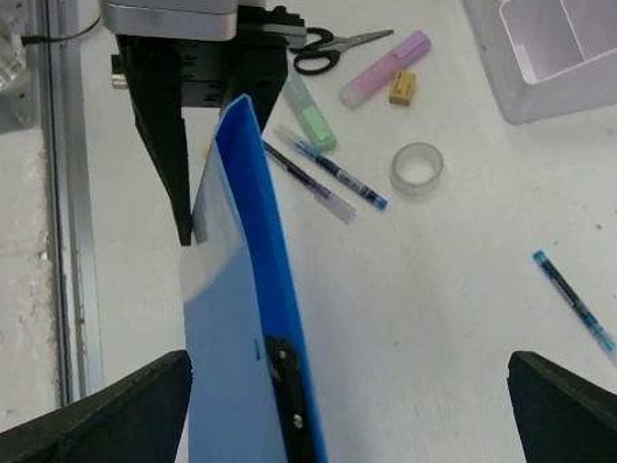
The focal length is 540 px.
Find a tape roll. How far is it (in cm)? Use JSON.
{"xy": [418, 170], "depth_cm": 53.9}
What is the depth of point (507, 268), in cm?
50.9
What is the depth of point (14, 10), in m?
0.591
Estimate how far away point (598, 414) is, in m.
0.096
